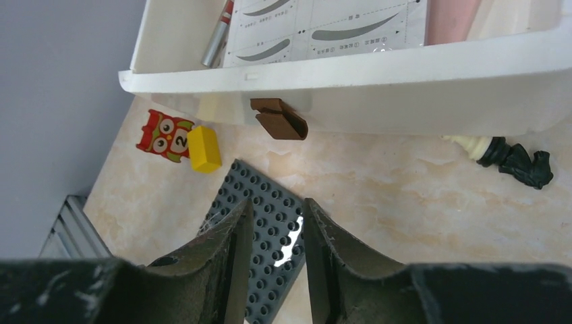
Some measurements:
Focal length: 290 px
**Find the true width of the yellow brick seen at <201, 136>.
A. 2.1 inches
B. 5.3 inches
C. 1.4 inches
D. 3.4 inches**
C.

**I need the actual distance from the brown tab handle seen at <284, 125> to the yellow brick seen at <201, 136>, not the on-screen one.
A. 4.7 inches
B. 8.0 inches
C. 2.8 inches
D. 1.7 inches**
B.

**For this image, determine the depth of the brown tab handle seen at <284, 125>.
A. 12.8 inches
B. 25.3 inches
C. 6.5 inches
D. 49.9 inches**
C.

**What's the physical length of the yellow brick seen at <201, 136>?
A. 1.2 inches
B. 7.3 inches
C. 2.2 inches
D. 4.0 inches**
C.

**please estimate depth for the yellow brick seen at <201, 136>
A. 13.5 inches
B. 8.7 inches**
A.

